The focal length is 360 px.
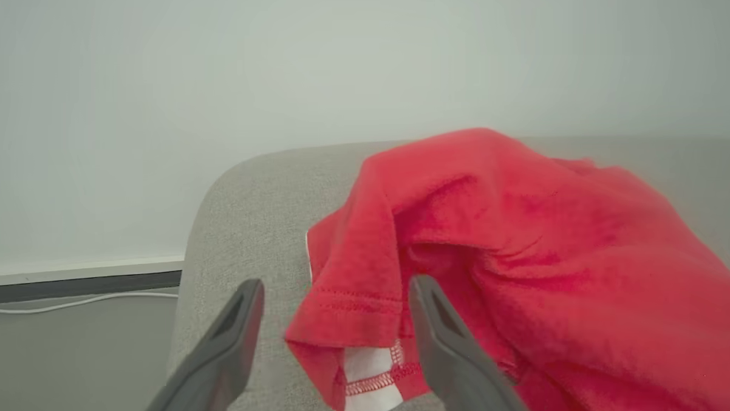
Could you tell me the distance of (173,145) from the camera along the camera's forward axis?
1.701ft

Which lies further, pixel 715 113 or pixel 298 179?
pixel 715 113

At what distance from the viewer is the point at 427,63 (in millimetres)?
542

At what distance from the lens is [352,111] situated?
0.557m

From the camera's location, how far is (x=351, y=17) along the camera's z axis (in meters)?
0.481

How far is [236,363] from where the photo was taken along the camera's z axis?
0.078m

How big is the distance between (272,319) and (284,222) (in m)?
0.091

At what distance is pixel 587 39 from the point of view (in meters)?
0.573

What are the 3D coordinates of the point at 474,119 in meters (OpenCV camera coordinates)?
(0.170, -0.135, 0.613)

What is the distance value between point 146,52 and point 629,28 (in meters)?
0.663

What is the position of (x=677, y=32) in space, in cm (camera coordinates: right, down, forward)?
(46.9, -25.9, 60.1)

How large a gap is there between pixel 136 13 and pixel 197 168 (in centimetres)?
21.1

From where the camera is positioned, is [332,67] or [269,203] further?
[332,67]

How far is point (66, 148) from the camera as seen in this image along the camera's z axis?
481 mm

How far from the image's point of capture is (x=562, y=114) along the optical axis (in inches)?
25.53

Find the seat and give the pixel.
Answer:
(258, 182)

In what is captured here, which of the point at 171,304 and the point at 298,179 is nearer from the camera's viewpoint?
the point at 298,179

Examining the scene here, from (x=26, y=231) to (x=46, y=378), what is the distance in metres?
0.242
